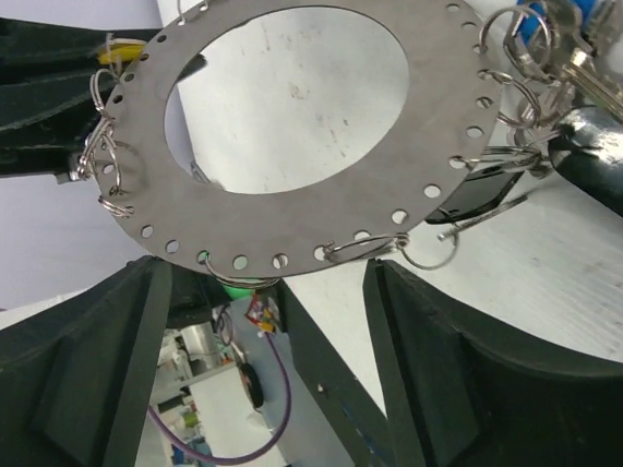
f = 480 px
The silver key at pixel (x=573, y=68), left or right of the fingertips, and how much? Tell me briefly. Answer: Should be 83 mm right.
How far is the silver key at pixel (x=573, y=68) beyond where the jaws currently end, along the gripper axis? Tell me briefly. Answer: Roughly 26 mm.
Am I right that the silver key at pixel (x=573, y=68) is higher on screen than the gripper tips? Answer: Yes.
